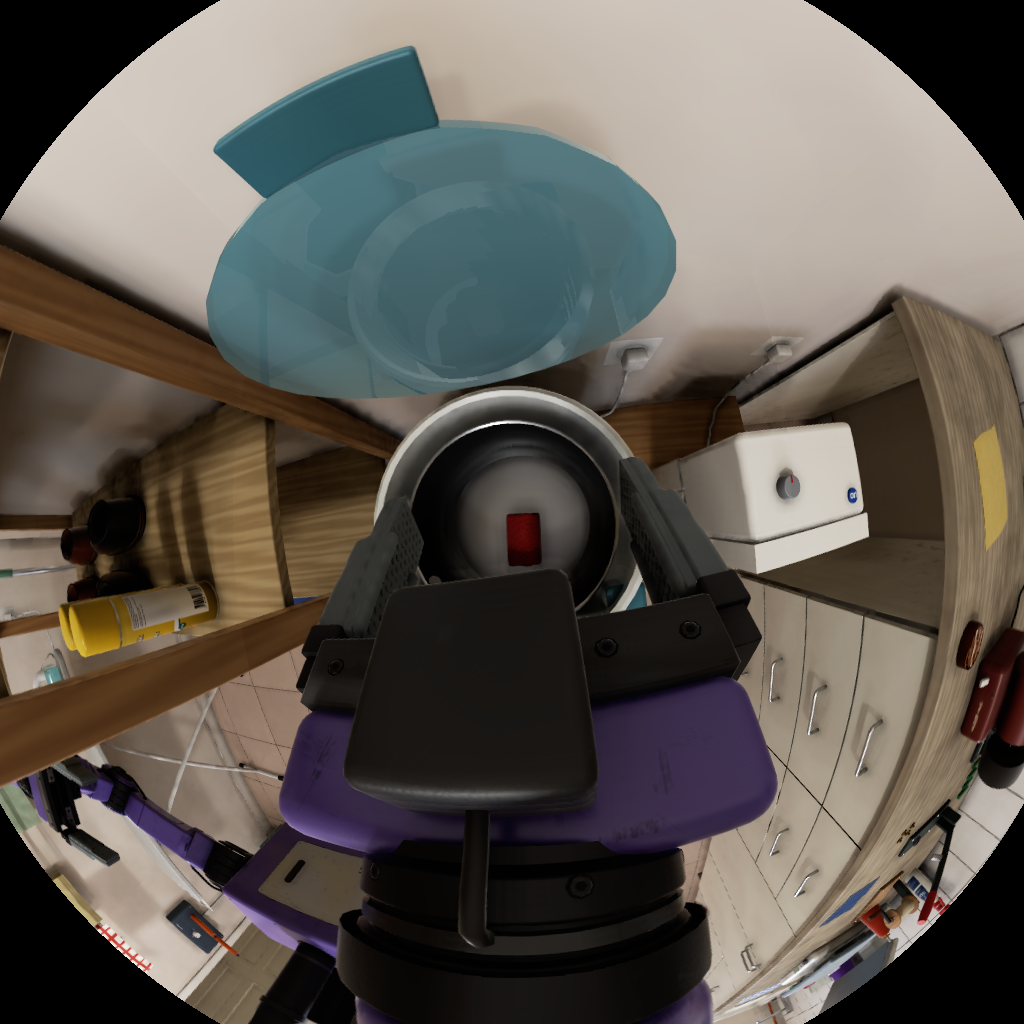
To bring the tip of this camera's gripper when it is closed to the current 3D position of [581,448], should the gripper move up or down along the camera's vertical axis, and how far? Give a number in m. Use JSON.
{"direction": "up", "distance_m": 0.072}

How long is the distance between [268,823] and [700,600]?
274.1 centimetres

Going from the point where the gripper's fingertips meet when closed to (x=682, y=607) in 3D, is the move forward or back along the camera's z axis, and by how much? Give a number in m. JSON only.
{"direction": "back", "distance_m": 0.090}

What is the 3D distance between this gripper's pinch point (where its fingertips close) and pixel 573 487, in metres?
0.47

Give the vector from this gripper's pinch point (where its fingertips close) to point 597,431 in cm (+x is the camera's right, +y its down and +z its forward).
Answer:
(9.9, -9.1, 24.4)

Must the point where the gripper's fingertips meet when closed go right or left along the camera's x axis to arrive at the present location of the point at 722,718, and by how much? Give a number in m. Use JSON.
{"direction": "right", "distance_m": 0.034}

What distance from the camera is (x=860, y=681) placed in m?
0.38

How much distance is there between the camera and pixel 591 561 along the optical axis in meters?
0.51

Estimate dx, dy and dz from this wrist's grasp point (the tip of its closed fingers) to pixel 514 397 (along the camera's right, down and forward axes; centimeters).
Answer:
(0.2, -13.1, 24.6)

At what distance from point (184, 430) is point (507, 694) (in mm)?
607

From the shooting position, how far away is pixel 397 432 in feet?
2.33

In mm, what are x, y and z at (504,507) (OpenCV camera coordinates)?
(-13, -8, 629)

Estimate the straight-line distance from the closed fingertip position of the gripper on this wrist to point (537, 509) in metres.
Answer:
0.47

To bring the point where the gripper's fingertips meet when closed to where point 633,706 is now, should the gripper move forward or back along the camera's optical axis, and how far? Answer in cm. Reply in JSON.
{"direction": "back", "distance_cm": 10.5}

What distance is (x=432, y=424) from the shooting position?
1.343ft

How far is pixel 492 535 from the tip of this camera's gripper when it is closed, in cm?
47.5

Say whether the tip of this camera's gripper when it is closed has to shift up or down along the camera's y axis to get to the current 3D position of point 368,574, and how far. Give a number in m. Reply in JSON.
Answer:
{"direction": "down", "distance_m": 0.025}

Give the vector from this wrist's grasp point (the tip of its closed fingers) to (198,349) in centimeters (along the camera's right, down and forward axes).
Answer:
(-28.5, -14.3, 5.0)

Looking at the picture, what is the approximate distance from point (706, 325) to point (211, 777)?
2.64 m

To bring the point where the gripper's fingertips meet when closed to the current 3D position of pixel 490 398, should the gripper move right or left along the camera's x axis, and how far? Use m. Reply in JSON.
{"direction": "left", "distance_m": 0.027}
